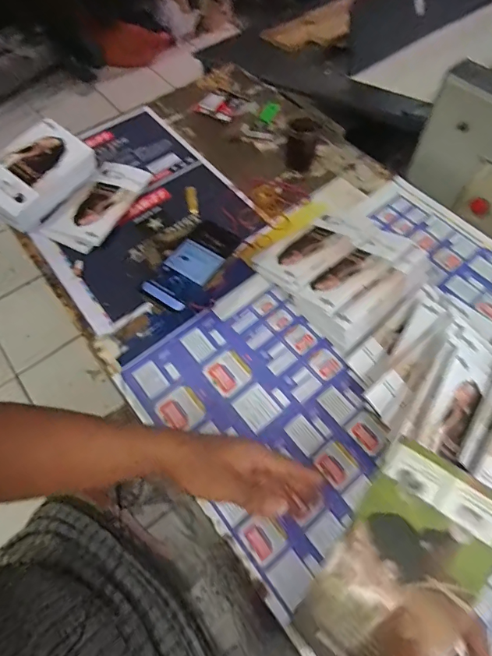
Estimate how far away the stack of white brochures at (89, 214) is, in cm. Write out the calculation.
Opposite edges: (61, 245), (138, 168)
True span: about 18.7 cm
Span in the image = sqrt((138 - 61)^2 + (245 - 168)^2) = 109 px
Focal length: about 440 px
Depth = focal length * true span / span in the image = 440 * 18.7 / 109 = 75.5 cm
